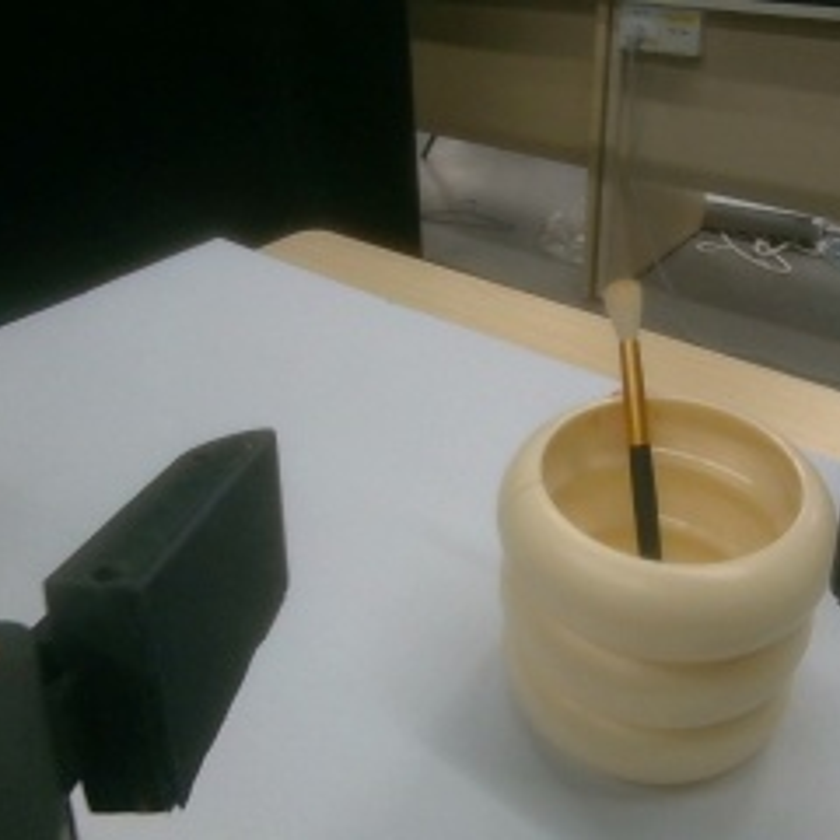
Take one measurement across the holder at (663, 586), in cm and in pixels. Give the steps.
Physical size ≈ 12.6 cm
Edges: (637, 782), (680, 399)
Apparent size = sqrt((680 - 637)^2 + (782 - 399)^2) = 385 px
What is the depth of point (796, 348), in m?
1.72
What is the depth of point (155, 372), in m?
0.46
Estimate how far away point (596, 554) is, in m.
0.21
